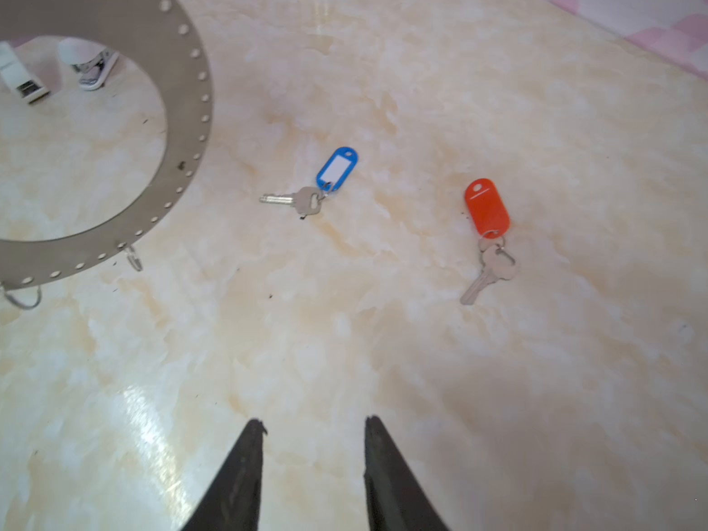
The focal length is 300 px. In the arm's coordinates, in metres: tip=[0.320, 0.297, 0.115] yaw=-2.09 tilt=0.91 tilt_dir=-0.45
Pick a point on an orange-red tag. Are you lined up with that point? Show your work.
Orange-red tag: at (488, 211)
Where the gripper would land if it went straight down: (326, 423)
Gap right in the image: about 0.124 m
Gap up in the image: about 0.131 m
Image right, in the arm's axes = (cos(yaw), sin(yaw)) = (cos(-2.09), sin(-2.09)) = (-0.496, -0.868)
Image up, in the arm's axes = (-sin(yaw), cos(yaw)) = (0.868, -0.496)
Move = gap right * image right + gap up * image up = 0.124 * (-0.496, -0.868) + 0.131 * (0.868, -0.496) = (0.052, -0.173) m
Goal = tip + move = (0.320, 0.297) + (0.052, -0.173) = (0.372, 0.124) m
Distance to move = sqrt(0.052^2 + (-0.173)^2) = 0.181 m
Lined up (within 0.02 m)? 0.181 >= 0.02, so no
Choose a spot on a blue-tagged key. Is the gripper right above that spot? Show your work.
Blue-tagged key: at (340, 164)
Where the gripper would land if it went straight down: (326, 423)
Gap right in the image: about 0.018 m
Gap up in the image: about 0.189 m
Image right, in the arm's axes = (cos(yaw), sin(yaw)) = (cos(-2.09), sin(-2.09)) = (-0.496, -0.868)
Image up, in the arm's axes = (-sin(yaw), cos(yaw)) = (0.868, -0.496)
Move = gap right * image right + gap up * image up = 0.018 * (-0.496, -0.868) + 0.189 * (0.868, -0.496) = (0.155, -0.109) m
Goal = tip + move = (0.320, 0.297) + (0.155, -0.109) = (0.475, 0.188) m
Distance to move = sqrt(0.155^2 + (-0.109)^2) = 0.189 m
Lined up (within 0.02 m)? 0.189 >= 0.02, so no
